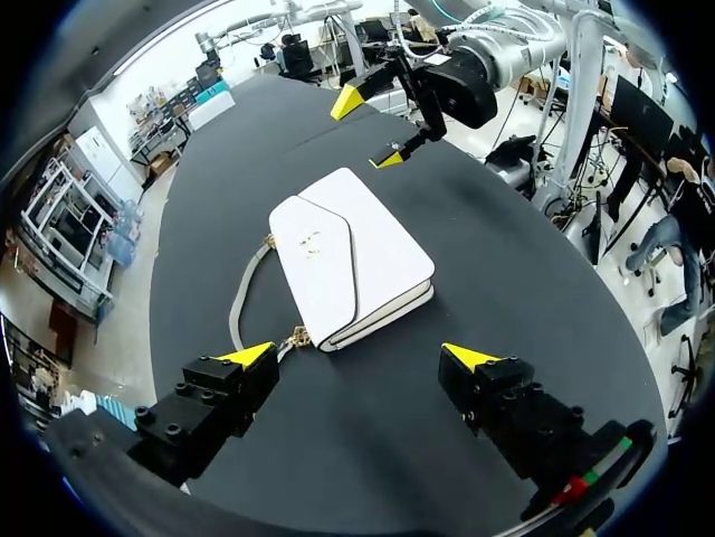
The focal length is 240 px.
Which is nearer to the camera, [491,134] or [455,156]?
[455,156]

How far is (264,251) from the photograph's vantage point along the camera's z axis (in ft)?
1.115

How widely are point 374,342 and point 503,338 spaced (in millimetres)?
142

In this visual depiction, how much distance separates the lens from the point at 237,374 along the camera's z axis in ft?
0.214

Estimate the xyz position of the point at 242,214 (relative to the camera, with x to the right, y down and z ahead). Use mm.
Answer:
(-218, -99, 407)

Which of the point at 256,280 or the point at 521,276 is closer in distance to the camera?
the point at 521,276

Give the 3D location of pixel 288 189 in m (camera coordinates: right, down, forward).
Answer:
(-0.127, -0.141, 0.409)

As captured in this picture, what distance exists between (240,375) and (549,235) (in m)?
0.373

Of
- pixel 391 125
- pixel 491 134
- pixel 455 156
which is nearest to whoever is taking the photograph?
pixel 455 156

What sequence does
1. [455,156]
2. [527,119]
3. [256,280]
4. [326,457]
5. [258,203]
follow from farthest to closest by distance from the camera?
1. [527,119]
2. [258,203]
3. [455,156]
4. [256,280]
5. [326,457]

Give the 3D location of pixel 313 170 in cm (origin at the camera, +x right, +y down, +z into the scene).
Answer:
(-8.4, -18.3, 42.3)

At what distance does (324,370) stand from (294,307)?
0.293 feet

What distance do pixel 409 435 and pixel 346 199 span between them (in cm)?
26.9

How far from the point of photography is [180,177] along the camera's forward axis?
64.4cm

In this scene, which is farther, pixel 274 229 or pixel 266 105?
pixel 266 105

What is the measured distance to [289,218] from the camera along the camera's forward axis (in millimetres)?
281

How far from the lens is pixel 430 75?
185mm

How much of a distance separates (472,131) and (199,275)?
2270 mm

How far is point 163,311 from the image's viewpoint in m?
0.333

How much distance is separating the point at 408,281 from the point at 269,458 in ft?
0.827

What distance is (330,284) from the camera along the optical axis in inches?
8.69

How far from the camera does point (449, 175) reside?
0.345 m

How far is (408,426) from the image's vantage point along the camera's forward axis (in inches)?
7.46
